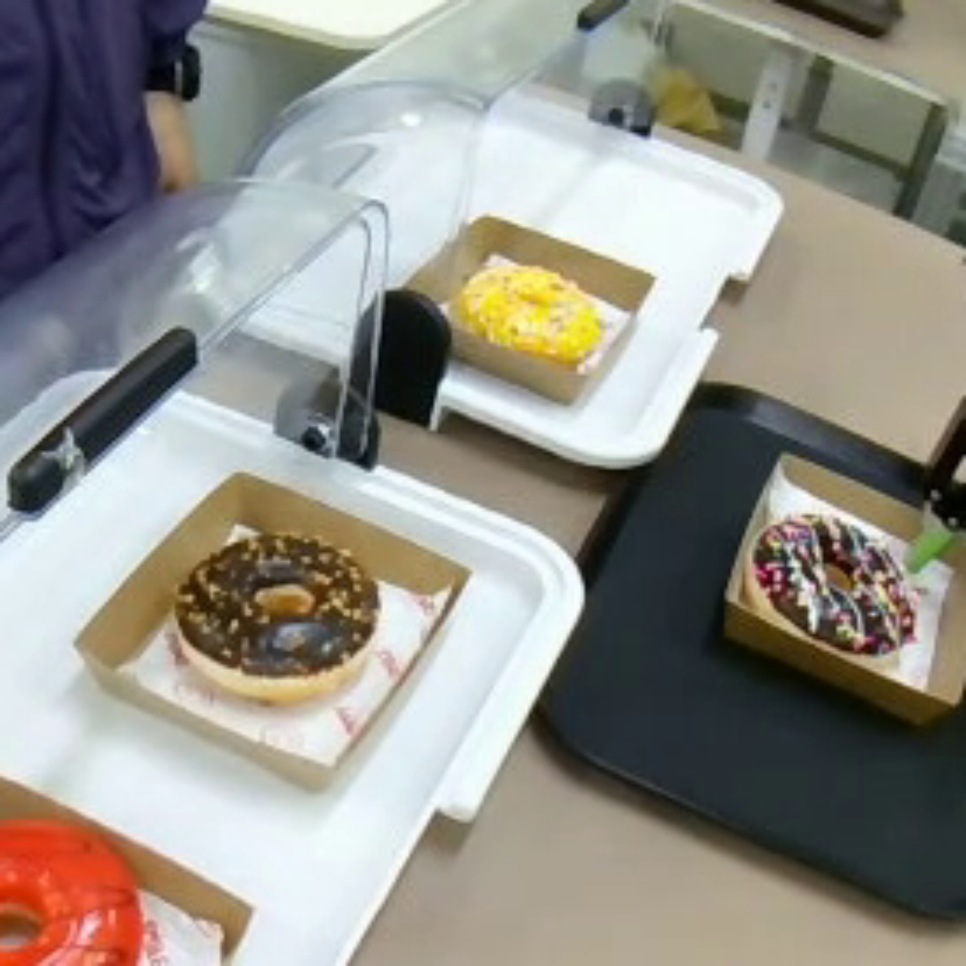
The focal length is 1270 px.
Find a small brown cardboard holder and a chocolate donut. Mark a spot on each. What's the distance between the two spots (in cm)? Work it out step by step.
Small brown cardboard holder: pixel (750, 628), depth ≈ 60.6 cm
Chocolate donut: pixel (278, 614), depth ≈ 57.1 cm
Gap in the image plane ≈ 23.4 cm
Depth gap = 60.6 − 57.1 = 3.5 cm
Total distance = √(gap in the image plane² + depth gap²) = √(23.4² + 3.5²) = 23.7 cm
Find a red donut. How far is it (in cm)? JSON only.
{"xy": [19, 911], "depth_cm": 45.2}
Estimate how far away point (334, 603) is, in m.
0.578
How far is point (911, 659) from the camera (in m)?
0.606
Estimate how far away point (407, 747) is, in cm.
55.2
